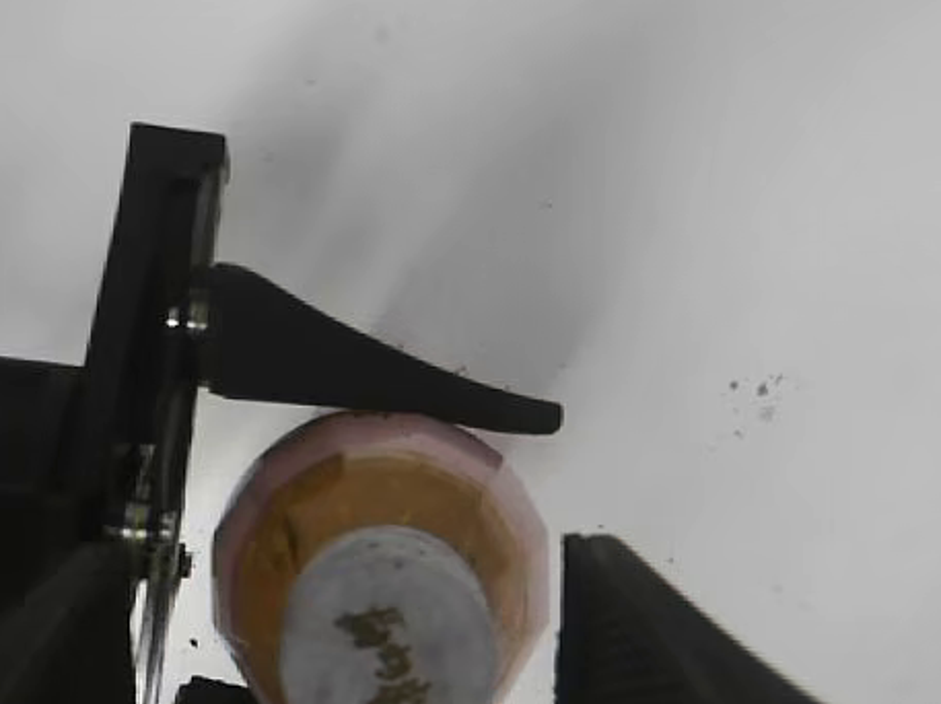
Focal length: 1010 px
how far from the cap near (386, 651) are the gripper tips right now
1 centimeter, roughly.
